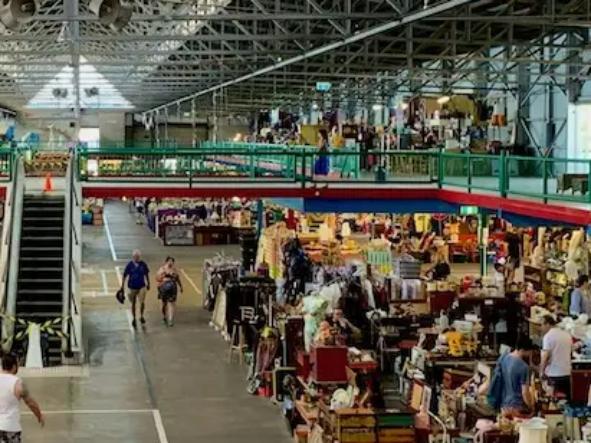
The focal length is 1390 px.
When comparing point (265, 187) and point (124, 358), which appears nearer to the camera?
point (124, 358)

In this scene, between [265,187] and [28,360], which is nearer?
[28,360]

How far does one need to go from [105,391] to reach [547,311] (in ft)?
27.8

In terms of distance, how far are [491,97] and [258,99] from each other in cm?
2837

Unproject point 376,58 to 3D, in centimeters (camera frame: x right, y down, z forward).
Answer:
(254, -532, 4729)

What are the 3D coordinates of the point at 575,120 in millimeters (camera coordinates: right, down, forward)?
(7984, -2881, 42713)

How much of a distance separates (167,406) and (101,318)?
1152cm

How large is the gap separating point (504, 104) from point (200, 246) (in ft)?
51.4

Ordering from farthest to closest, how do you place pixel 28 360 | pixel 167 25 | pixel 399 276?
pixel 167 25 > pixel 399 276 > pixel 28 360

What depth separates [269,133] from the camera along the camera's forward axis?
71.5m

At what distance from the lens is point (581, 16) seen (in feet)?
102

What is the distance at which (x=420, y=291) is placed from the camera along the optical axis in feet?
93.4

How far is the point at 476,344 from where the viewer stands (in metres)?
21.6

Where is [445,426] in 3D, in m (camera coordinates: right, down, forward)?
(1.67, 2.34, 16.19)

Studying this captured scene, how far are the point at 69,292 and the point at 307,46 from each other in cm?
1851

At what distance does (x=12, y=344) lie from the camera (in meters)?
24.3

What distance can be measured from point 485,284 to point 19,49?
972 inches

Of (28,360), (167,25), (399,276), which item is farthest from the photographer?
(167,25)

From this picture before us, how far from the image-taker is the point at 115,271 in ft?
148

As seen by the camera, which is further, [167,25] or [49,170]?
[167,25]

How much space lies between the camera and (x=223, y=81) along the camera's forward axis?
196 ft

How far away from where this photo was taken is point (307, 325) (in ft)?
69.0

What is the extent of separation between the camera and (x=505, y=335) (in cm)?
2383
